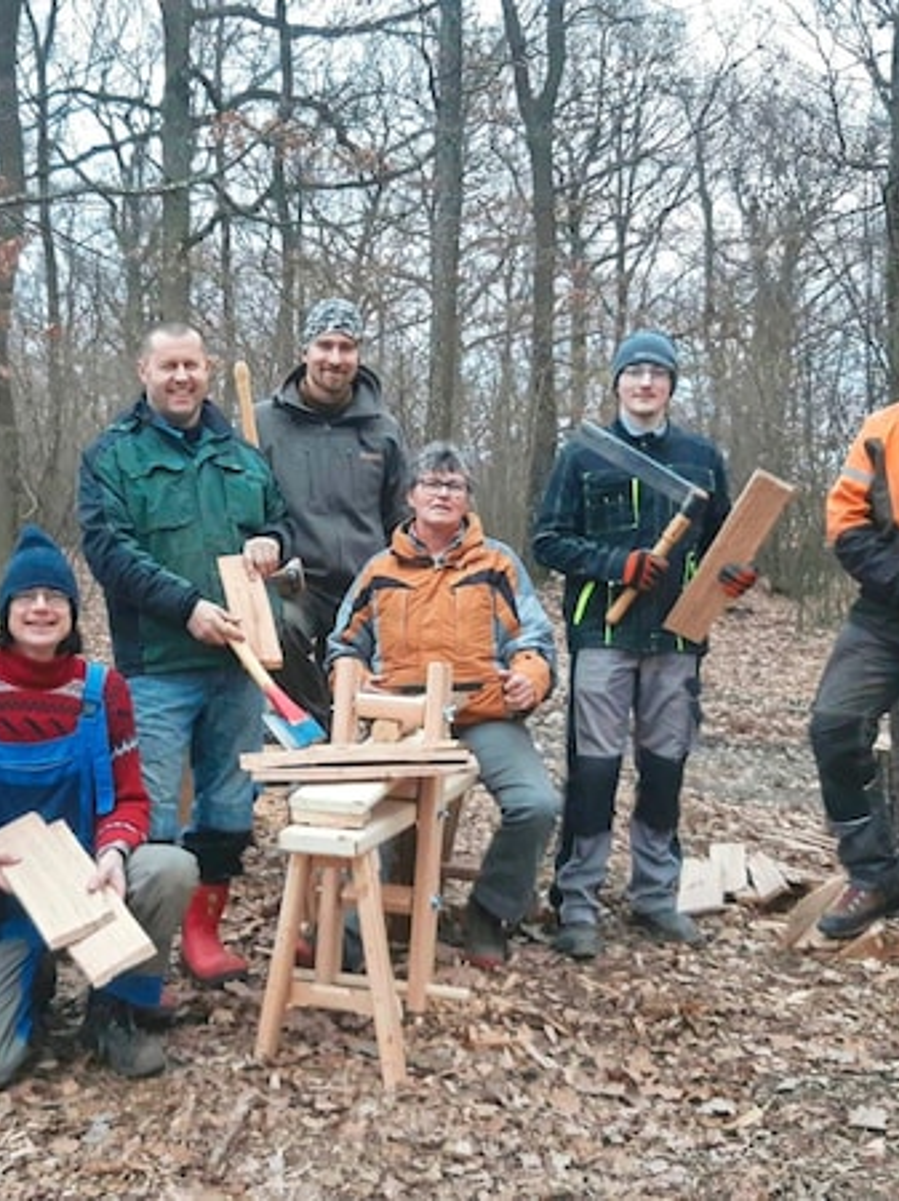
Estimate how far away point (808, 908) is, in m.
5.043
